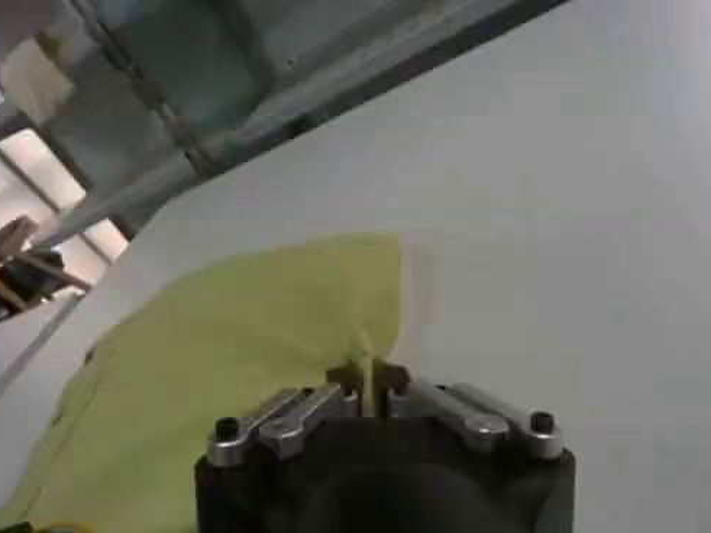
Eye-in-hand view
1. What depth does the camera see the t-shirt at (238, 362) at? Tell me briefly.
Maybe 27.7 cm.
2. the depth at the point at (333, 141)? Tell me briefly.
Roughly 51.7 cm from the viewpoint.
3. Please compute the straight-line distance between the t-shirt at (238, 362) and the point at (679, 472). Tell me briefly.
Close to 21.5 cm.
